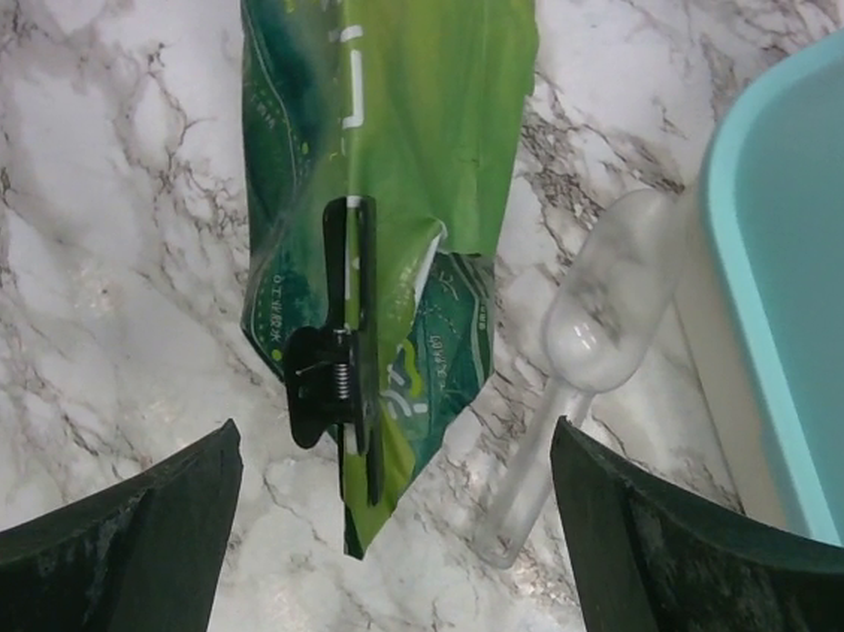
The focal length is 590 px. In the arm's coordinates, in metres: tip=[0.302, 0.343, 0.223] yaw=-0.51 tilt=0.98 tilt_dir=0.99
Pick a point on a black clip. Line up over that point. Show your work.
Black clip: at (345, 359)
Going straight down, the gripper lands at: (387, 436)
Offset right in the picture ~ -0.014 m
Offset up in the picture ~ 0.022 m
Picture right, in the arm's axes = (cos(yaw), sin(yaw)) = (cos(-0.51), sin(-0.51)) = (0.873, -0.488)
Picture up, in the arm's axes = (-sin(yaw), cos(yaw)) = (0.488, 0.873)
Move = offset right * picture right + offset up * picture up = -0.014 * (0.873, -0.488) + 0.022 * (0.488, 0.873) = (-0.001, 0.026) m
Target = tip + move = (0.302, 0.343) + (-0.001, 0.026) = (0.301, 0.369) m
Distance to move = sqrt((-0.001)**2 + 0.026**2) = 0.026 m
Lined up already (within 0.02 m)? 0.026 >= 0.02, so no
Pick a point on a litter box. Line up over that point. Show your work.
Litter box: at (790, 298)
Going straight down, the gripper lands at: (387, 436)
Offset right in the picture ~ 0.183 m
Offset up in the picture ~ 0.059 m
Picture right, in the arm's axes = (cos(yaw), sin(yaw)) = (cos(-0.51), sin(-0.51)) = (0.873, -0.488)
Picture up, in the arm's axes = (-sin(yaw), cos(yaw)) = (0.488, 0.873)
Move = offset right * picture right + offset up * picture up = 0.183 * (0.873, -0.488) + 0.059 * (0.488, 0.873) = (0.189, -0.038) m
Target = tip + move = (0.302, 0.343) + (0.189, -0.038) = (0.491, 0.305) m
Distance to move = sqrt(0.189**2 + (-0.038)**2) = 0.193 m
Lined up already (within 0.02 m)? 0.193 >= 0.02, so no
